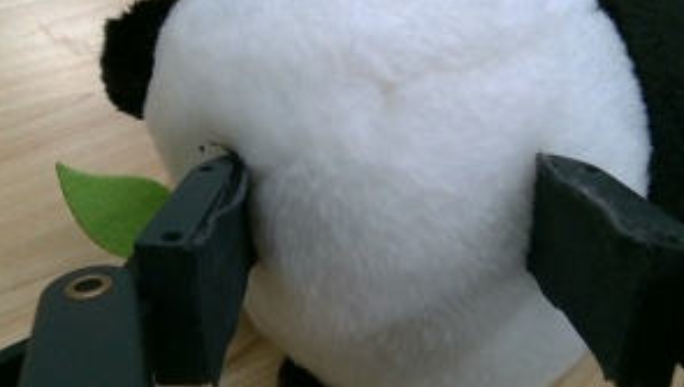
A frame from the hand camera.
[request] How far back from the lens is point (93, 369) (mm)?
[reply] It's roughly 54 mm from the lens.
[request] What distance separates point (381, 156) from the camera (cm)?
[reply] 9.8 cm from the camera.
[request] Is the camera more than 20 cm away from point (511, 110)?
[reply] No
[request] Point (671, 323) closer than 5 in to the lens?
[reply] Yes
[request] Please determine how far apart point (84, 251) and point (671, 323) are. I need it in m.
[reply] Somewhere around 0.156 m.
